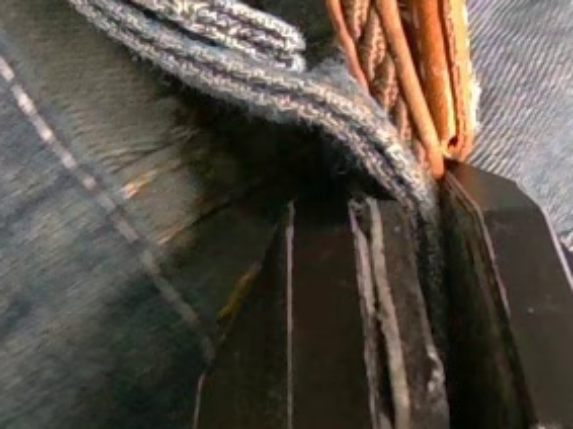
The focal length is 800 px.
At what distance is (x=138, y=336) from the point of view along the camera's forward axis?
0.094 m

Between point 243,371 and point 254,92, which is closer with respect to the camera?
point 243,371

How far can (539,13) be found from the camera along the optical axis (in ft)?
0.389

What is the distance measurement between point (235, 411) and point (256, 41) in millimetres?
44

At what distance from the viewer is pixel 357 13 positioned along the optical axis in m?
0.089

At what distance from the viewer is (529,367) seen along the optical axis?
6.1cm

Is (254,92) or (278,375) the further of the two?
(254,92)

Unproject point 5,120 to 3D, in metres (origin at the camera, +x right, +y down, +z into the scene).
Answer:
(-0.034, -0.011, 0.096)

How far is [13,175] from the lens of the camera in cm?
9.5

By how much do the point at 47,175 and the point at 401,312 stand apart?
48 millimetres

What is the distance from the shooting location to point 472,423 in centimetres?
6.9

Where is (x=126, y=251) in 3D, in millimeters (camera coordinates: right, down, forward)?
(-19, 4, 96)

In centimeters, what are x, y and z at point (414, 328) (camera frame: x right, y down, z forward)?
(1.1, 1.0, 7.0)

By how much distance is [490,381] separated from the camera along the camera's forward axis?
64 mm

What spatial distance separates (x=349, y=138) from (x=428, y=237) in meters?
0.013

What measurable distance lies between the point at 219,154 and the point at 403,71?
0.088 feet

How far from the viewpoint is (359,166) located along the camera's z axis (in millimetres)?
87

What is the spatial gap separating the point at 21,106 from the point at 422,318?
0.056m

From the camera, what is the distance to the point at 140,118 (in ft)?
0.327
